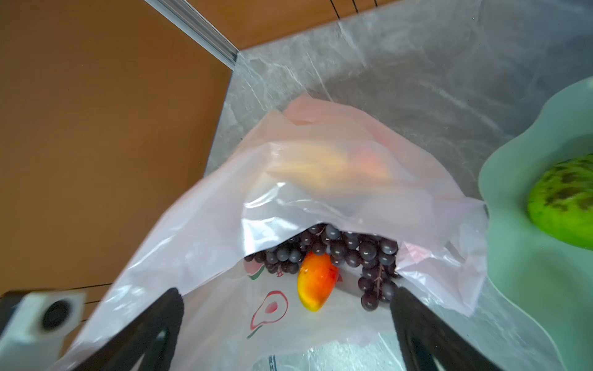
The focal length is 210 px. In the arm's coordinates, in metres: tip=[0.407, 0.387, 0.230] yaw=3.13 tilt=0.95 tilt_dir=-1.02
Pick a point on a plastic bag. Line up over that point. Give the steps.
Plastic bag: at (320, 198)
Spot straight below the gripper: (384, 266)
Offset right in the picture ≈ -0.001 m
Offset up in the picture ≈ 0.050 m
Picture right, in the arm's axes = (cos(yaw), sin(yaw)) = (cos(3.13), sin(3.13)) = (-1.000, 0.012)
Picture up, in the arm's axes = (-sin(yaw), cos(yaw)) = (-0.012, -1.000)
Move = offset right * picture right + offset up * picture up = -0.001 * (-1.000, 0.012) + 0.050 * (-0.012, -1.000) = (0.000, -0.050) m
New position = tip + move = (0.407, 0.387) + (0.000, -0.050) = (0.407, 0.337) m
Length of the move = sqrt(0.000^2 + (-0.050)^2) = 0.050 m
Lined up already (within 0.02 m)? 0.050 >= 0.02, so no
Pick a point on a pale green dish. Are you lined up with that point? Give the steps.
Pale green dish: at (513, 257)
Spot straight below the gripper: (384, 266)
Offset right in the picture ≈ 0.107 m
Offset up in the picture ≈ 0.012 m
Picture right, in the arm's axes = (cos(yaw), sin(yaw)) = (cos(3.13), sin(3.13)) = (-1.000, 0.012)
Picture up, in the arm's axes = (-sin(yaw), cos(yaw)) = (-0.012, -1.000)
Move = offset right * picture right + offset up * picture up = 0.107 * (-1.000, 0.012) + 0.012 * (-0.012, -1.000) = (-0.107, -0.011) m
New position = tip + move = (0.407, 0.387) + (-0.107, -0.011) = (0.300, 0.376) m
Length of the move = sqrt((-0.107)^2 + (-0.011)^2) = 0.108 m
Lined up (within 0.02 m)? 0.108 >= 0.02, so no
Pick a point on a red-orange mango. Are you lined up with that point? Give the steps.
Red-orange mango: at (316, 282)
Spot straight below the gripper: (384, 266)
Offset right in the picture ≈ -0.080 m
Offset up in the picture ≈ -0.019 m
Picture right, in the arm's axes = (cos(yaw), sin(yaw)) = (cos(3.13), sin(3.13)) = (-1.000, 0.012)
Picture up, in the arm's axes = (-sin(yaw), cos(yaw)) = (-0.012, -1.000)
Move = offset right * picture right + offset up * picture up = -0.080 * (-1.000, 0.012) + (-0.019) * (-0.012, -1.000) = (0.080, 0.018) m
New position = tip + move = (0.407, 0.387) + (0.080, 0.018) = (0.487, 0.405) m
Length of the move = sqrt(0.080^2 + 0.018^2) = 0.082 m
Lined up (within 0.02 m)? 0.082 >= 0.02, so no
